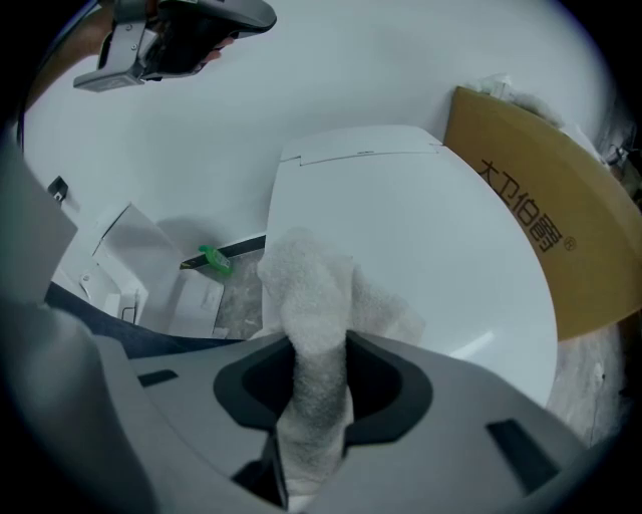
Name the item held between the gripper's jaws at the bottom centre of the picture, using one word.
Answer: Cloth
How far does pixel x=412, y=174 lie from the point of view of this shot, in cm?
Answer: Maybe 21 cm.
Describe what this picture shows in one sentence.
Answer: A gripper holds a pale fluffy cloth against a smooth white surface, with a brown cardboard box on the right and a white box on the left.
Compute the depth of the cloth at pixel x=306, y=291 in camera coordinates. In cm, please.
Answer: The cloth at pixel x=306, y=291 sits about 10 cm away.
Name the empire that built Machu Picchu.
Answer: The Inca Empire
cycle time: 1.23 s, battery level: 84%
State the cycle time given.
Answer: The cycle time is 1.23 s.
I want to know how far pixel x=285, y=136 is from the camera. In cm, please.
Answer: Depth: 42 cm.
